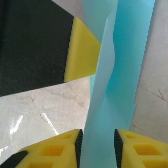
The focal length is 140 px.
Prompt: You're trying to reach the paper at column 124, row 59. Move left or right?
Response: right

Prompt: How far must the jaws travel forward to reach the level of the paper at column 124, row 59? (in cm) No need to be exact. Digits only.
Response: 4

